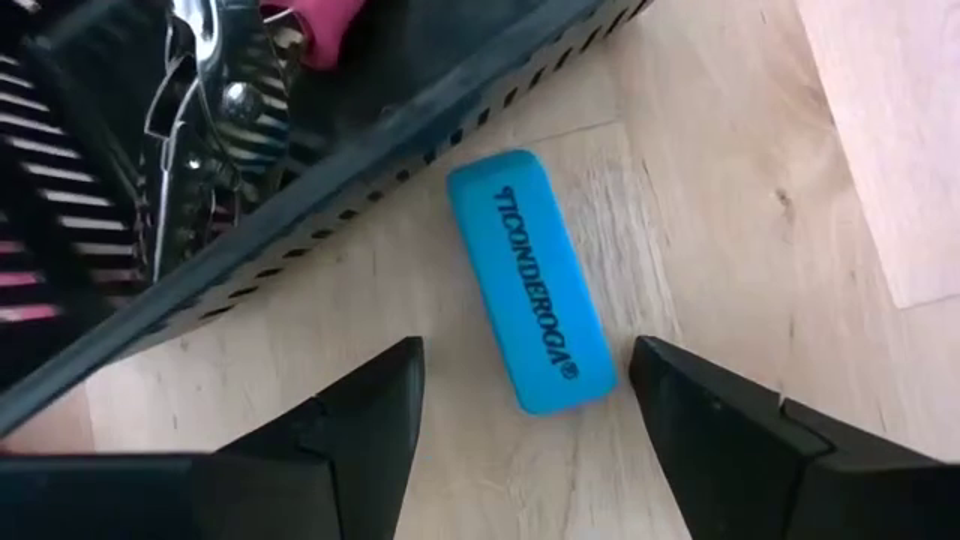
Relative to where the hand is now, is the black slotted tray at pixel (375, 135) left or right?
left
Check whether the light-blue oblong eraser at pixel (534, 318) sits less than 3 cm away from the jaw tips. Yes or no?
Yes.
